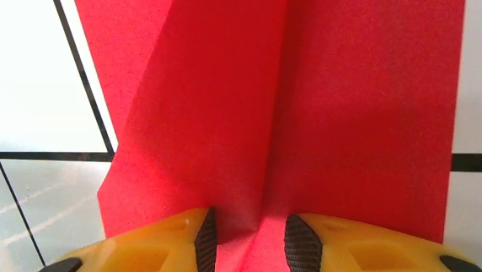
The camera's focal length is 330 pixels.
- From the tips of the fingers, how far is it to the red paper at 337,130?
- 3.8 centimeters
